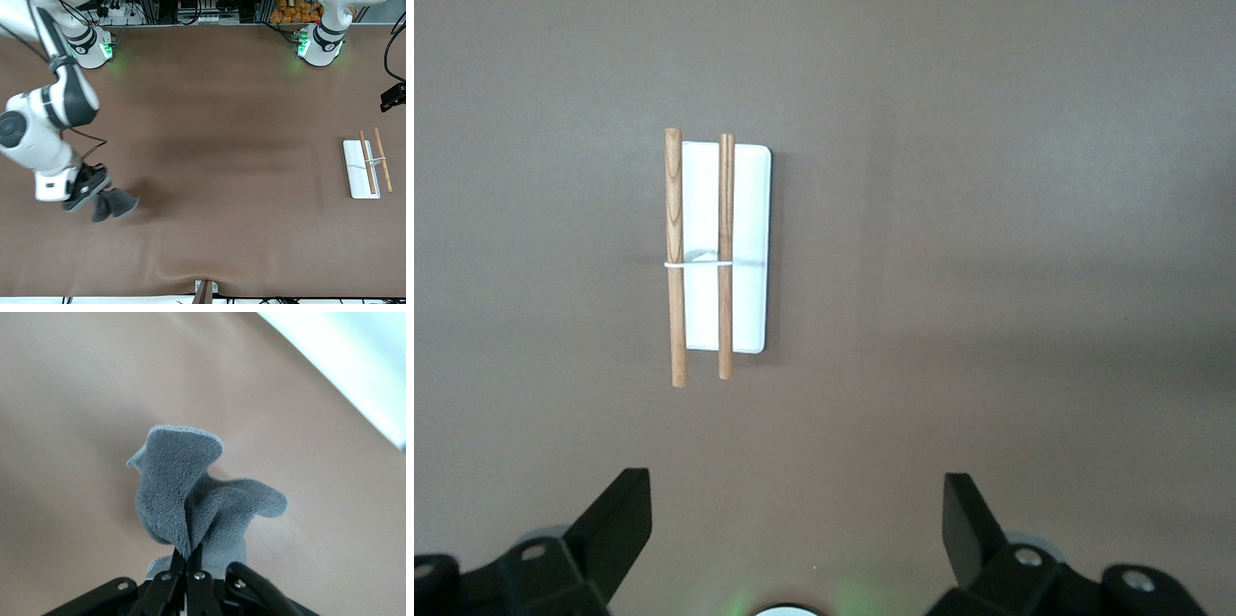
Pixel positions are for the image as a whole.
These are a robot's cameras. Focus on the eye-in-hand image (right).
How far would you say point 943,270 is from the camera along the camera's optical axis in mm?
579

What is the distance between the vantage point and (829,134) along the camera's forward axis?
0.552m

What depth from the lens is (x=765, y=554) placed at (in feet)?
2.207

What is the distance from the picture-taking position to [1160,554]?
64.6cm

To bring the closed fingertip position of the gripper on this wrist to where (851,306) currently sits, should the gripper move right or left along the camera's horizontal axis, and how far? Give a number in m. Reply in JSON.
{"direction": "right", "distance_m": 0.037}

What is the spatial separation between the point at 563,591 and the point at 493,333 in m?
0.650

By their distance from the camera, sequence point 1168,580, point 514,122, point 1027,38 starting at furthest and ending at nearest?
1. point 514,122
2. point 1027,38
3. point 1168,580

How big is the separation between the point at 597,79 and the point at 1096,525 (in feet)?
2.671

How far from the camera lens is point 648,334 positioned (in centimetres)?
61.2

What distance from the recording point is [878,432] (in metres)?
0.627

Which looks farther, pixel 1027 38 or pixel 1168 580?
pixel 1027 38

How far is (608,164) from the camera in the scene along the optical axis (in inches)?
22.42

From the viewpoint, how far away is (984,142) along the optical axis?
54.7 cm

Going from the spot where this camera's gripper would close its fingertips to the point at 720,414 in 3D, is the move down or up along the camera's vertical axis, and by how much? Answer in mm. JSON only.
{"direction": "down", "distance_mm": 65}

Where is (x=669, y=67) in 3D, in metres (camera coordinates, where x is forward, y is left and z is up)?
(0.544, 0.175, 0.271)

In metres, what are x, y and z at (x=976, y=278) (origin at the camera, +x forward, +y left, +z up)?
(0.579, -0.171, 0.042)

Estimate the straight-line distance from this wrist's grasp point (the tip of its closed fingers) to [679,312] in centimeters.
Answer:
34.2

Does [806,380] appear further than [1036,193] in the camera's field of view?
Yes

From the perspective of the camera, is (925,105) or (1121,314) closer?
(925,105)

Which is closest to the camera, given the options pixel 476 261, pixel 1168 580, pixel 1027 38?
pixel 1168 580

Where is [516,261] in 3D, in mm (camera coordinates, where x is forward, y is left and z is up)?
(599, 378, 64)

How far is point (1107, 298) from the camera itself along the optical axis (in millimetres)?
578

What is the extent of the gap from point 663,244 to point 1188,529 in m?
0.751

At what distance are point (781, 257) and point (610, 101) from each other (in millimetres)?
257

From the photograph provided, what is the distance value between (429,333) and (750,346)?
0.410 m

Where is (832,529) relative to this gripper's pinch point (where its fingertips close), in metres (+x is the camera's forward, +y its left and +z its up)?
(0.495, -0.014, -0.225)

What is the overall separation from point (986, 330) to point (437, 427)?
71.8 cm
